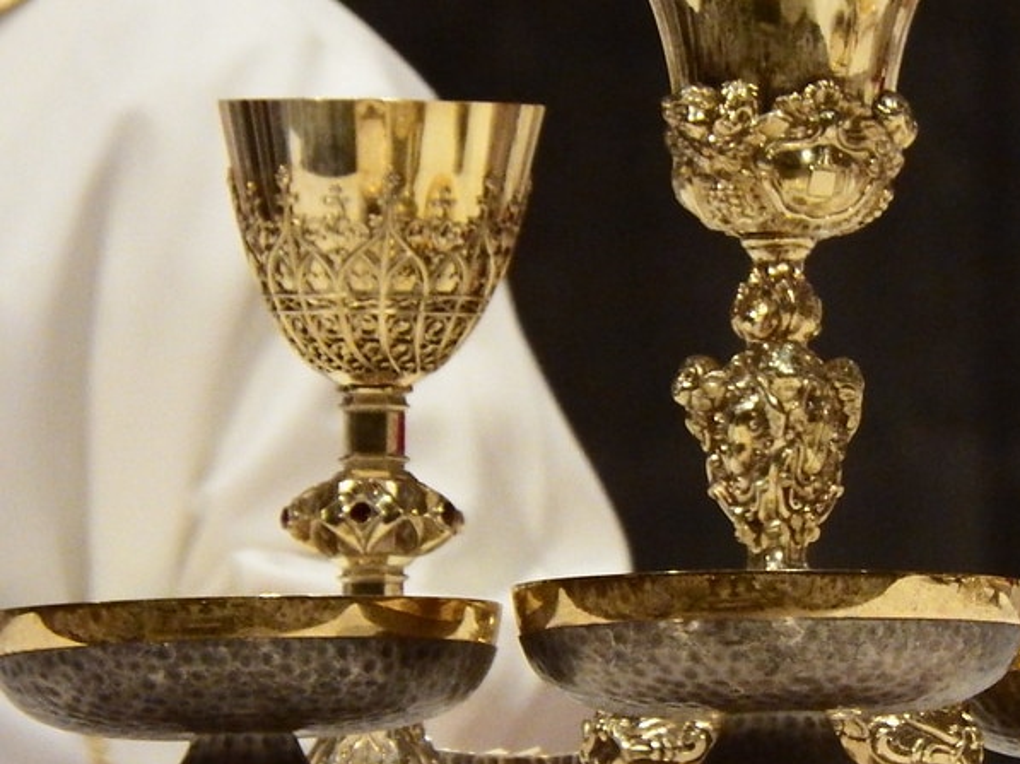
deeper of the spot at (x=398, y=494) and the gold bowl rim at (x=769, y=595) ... The spot at (x=398, y=494).
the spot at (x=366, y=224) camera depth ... 161 cm.
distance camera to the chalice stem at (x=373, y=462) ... 166 cm.
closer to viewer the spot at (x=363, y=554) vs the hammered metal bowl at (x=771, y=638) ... The hammered metal bowl at (x=771, y=638).
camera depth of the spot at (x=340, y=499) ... 165 cm.
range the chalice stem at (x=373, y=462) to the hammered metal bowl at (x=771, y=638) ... 26 cm.
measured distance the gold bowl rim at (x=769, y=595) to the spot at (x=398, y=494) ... 25 cm.
